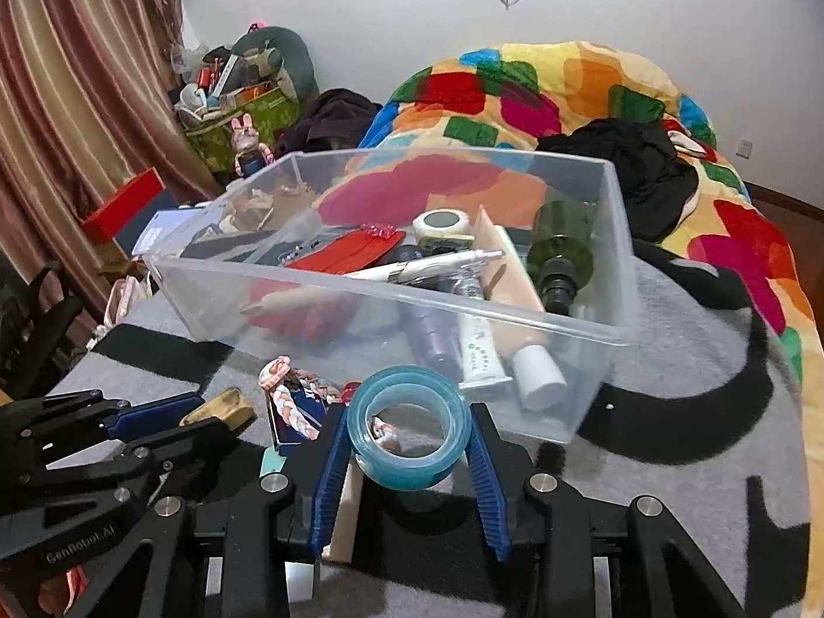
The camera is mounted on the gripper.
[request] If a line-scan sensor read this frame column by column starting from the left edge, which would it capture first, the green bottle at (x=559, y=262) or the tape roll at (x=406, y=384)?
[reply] the tape roll
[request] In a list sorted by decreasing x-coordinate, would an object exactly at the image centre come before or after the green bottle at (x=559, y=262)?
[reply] after
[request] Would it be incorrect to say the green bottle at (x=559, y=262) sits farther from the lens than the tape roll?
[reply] no
